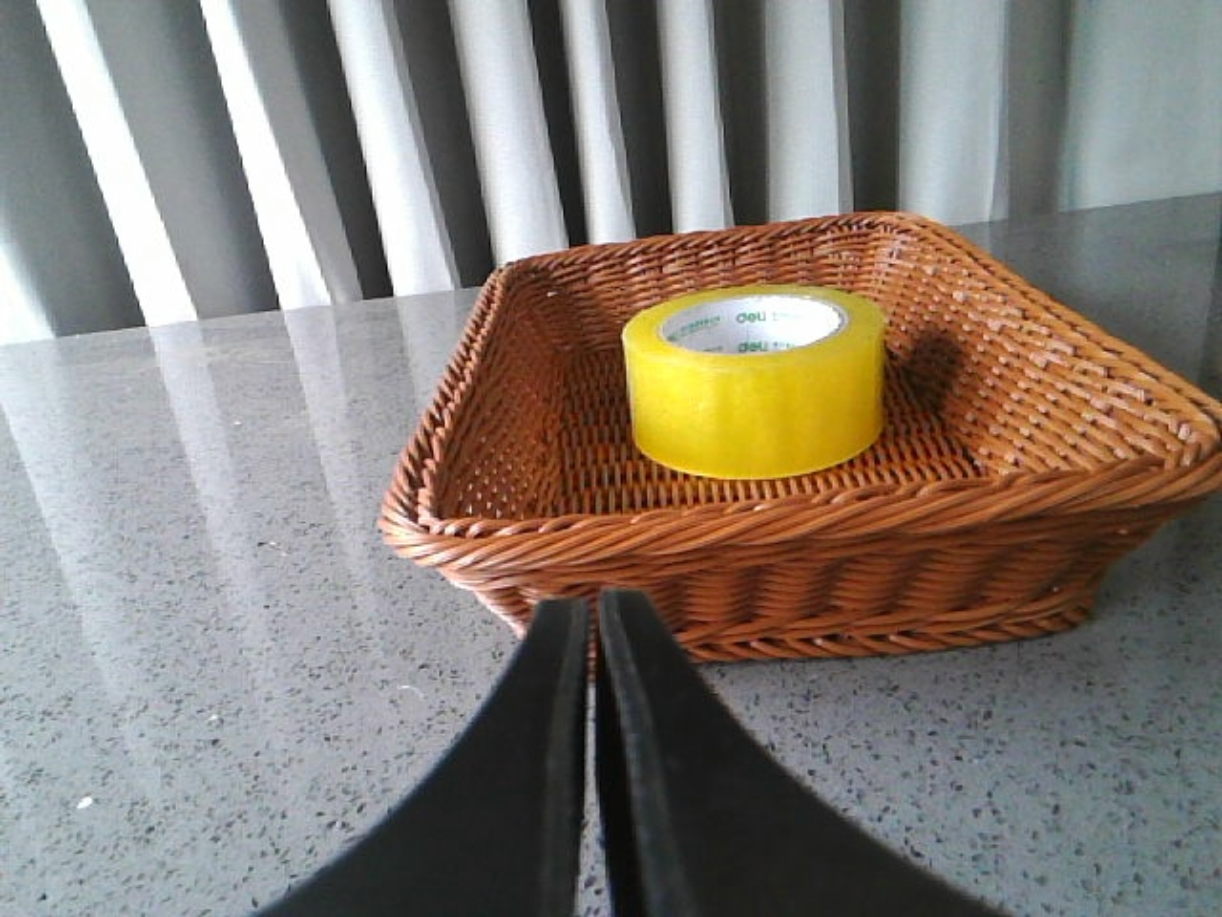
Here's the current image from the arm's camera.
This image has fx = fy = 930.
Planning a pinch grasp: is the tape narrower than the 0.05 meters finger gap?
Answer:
no
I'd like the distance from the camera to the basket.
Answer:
about 0.340 meters
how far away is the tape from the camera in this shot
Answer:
about 0.366 meters
